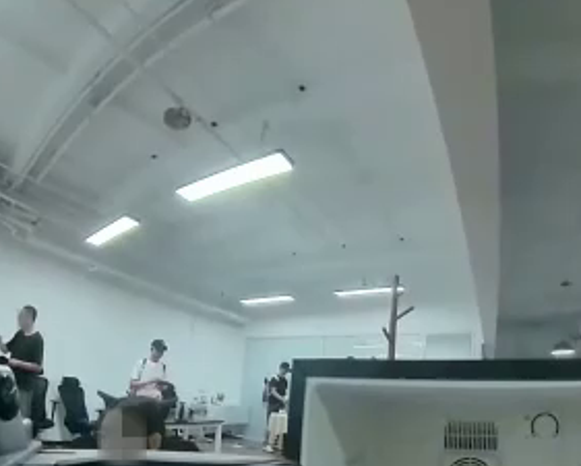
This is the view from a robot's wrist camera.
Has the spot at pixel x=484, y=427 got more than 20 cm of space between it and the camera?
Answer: yes
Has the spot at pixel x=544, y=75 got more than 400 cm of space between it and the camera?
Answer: no
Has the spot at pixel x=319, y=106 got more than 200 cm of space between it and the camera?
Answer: yes
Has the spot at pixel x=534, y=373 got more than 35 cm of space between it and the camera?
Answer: no
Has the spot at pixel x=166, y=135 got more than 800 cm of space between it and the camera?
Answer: no
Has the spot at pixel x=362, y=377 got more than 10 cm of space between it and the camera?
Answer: yes
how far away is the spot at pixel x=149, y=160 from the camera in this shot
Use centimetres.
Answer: 387 cm
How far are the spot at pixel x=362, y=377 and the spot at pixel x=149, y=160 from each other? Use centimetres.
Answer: 408 cm
